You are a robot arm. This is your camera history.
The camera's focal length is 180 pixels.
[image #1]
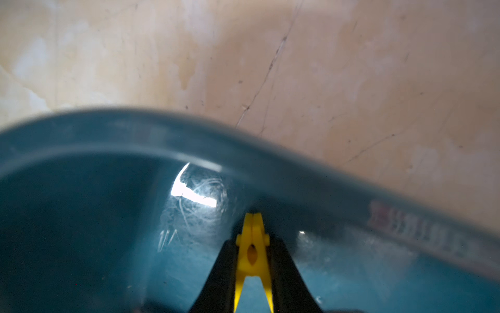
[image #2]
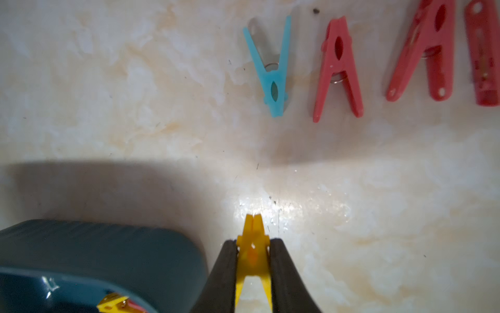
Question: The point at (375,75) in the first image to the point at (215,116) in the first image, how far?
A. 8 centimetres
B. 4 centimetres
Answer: A

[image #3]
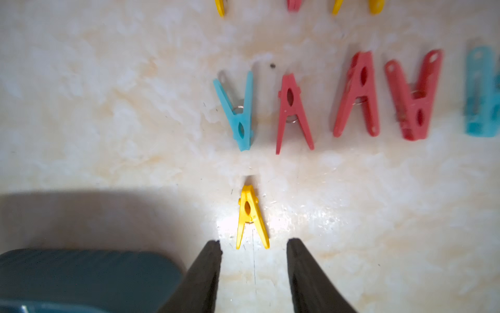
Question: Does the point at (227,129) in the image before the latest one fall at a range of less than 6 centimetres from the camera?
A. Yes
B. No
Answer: B

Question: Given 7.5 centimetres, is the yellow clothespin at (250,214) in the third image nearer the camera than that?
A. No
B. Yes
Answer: A

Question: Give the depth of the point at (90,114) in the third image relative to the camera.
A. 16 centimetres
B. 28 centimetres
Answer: A

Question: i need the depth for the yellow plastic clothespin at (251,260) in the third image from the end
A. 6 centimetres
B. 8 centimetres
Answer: B

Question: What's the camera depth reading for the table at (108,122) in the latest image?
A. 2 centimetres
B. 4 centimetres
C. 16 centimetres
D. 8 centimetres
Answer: C

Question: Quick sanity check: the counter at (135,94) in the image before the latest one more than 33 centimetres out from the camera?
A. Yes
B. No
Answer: B

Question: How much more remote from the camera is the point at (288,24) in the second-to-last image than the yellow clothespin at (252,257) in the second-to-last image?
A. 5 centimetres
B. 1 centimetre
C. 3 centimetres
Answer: C

